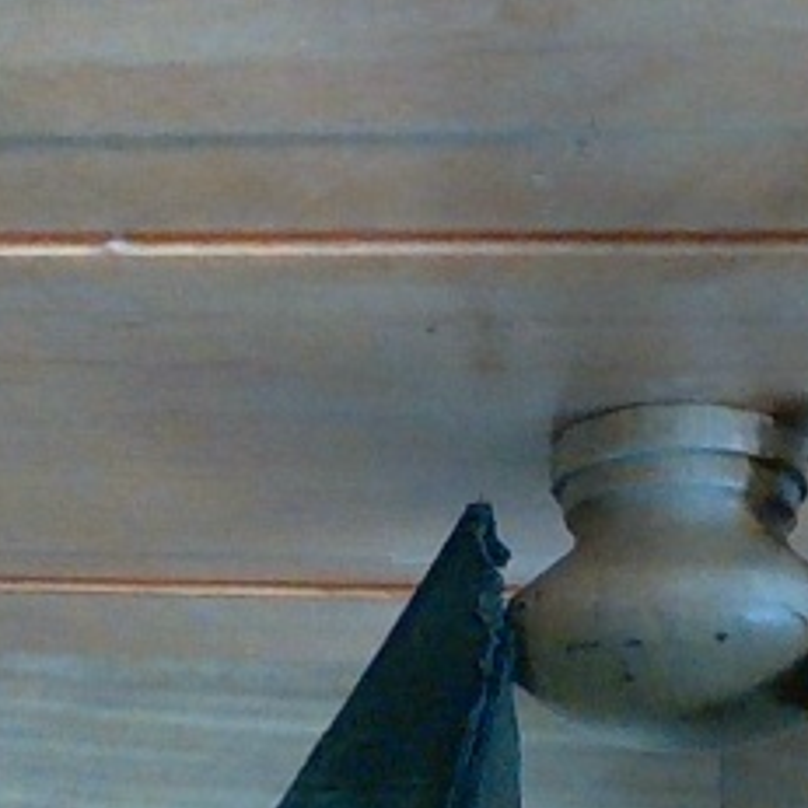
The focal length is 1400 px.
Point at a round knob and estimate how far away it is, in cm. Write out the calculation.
Pixel: (676, 631)
Opposite edges: (639, 409), (693, 744)
Size in pixels = √((693 - 639)² + (744 - 409)²) = 339 px
Actual size ≈ 2.1 cm
Distance from the camera = focal length × actual size / size in pixels = 1400 × 2.1 / 339 = 8.7 cm
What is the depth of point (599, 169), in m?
0.066
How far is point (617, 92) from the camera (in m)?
0.061
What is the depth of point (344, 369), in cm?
8.5
